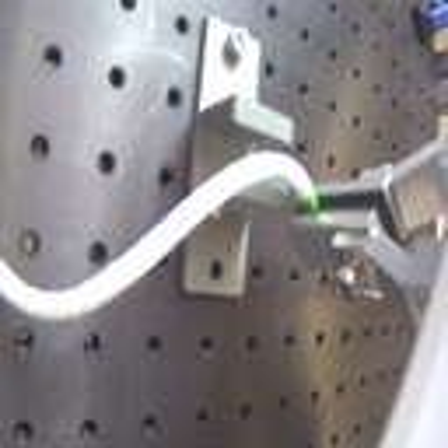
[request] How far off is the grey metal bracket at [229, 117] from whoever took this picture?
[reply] About 5.1 in
